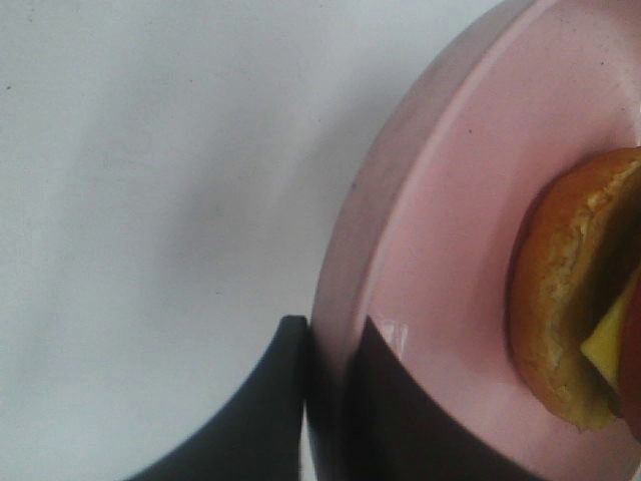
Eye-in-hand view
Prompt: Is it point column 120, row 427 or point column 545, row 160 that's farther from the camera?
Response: point column 120, row 427

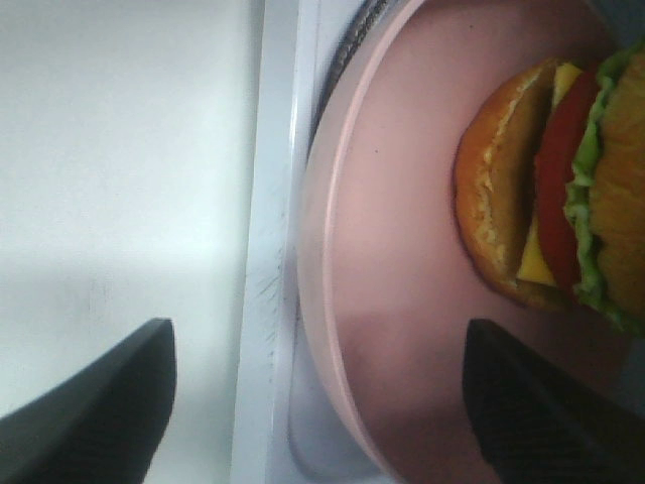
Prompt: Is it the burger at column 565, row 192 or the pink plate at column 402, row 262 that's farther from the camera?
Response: the pink plate

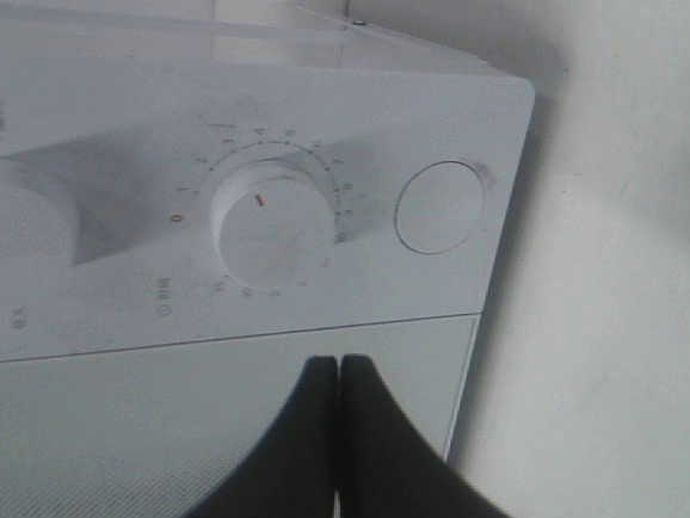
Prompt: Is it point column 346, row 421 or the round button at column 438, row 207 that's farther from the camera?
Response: the round button at column 438, row 207

